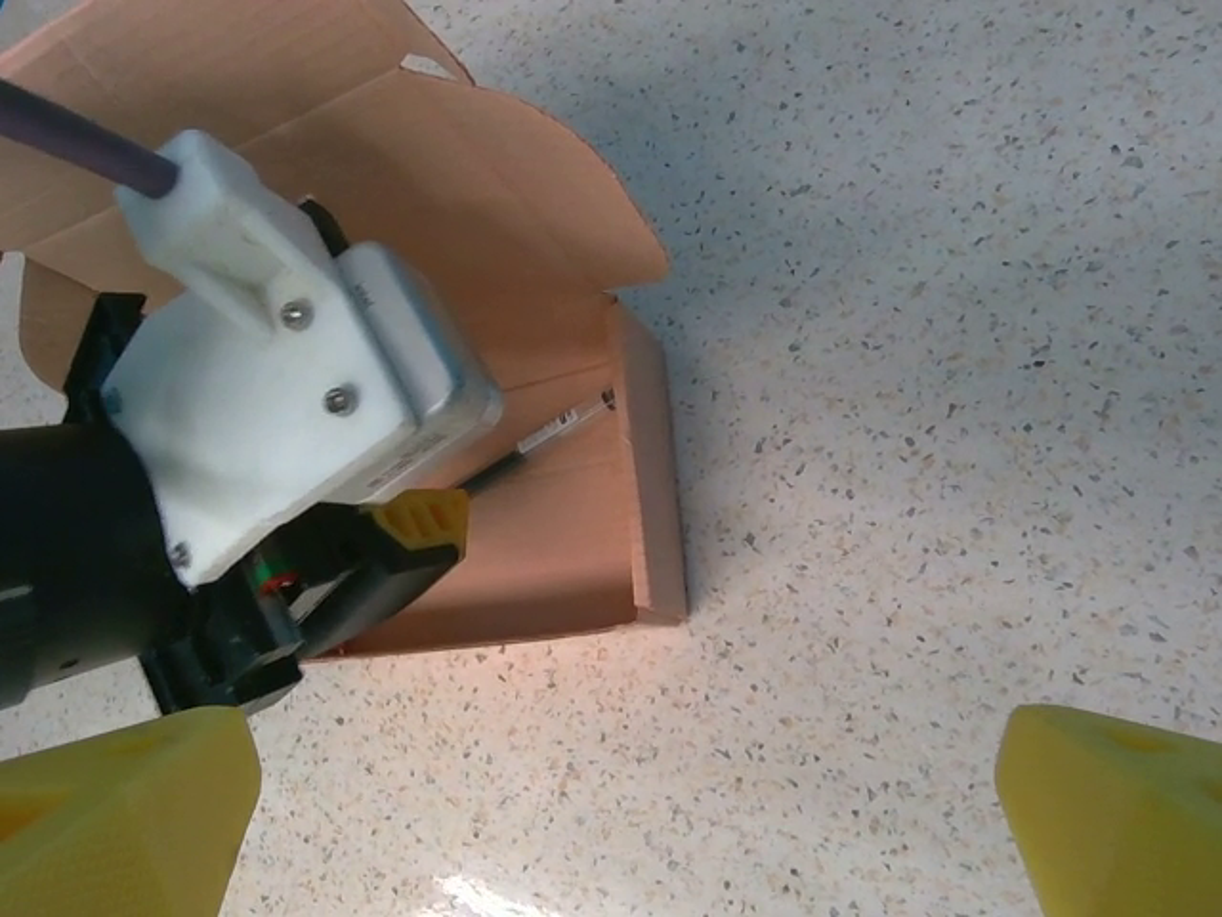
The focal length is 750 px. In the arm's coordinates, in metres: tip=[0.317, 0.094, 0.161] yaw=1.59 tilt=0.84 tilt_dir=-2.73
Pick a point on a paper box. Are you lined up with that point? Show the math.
Paper box: pixel (573, 543)
Spot straight below the gripper: (824, 714)
Gap right in the picture: about -0.085 m
Gap up in the picture: about 0.060 m
Picture right, in the arm's axes = (cos(yaw), sin(yaw)) = (cos(1.59), sin(1.59)) = (-0.019, 1.000)
Picture up, in the arm's axes = (-sin(yaw), cos(yaw)) = (-1.000, -0.019)
Move = gap right * picture right + gap up * picture up = -0.085 * (-0.019, 1.000) + 0.060 * (-1.000, -0.019) = (-0.058, -0.086) m
New position = tip + move = (0.317, 0.094) + (-0.058, -0.086) = (0.259, 0.008) m
Length of the move = sqrt((-0.058)^2 + (-0.086)^2) = 0.104 m
Lined up (within 0.02 m)? 0.104 >= 0.02, so no
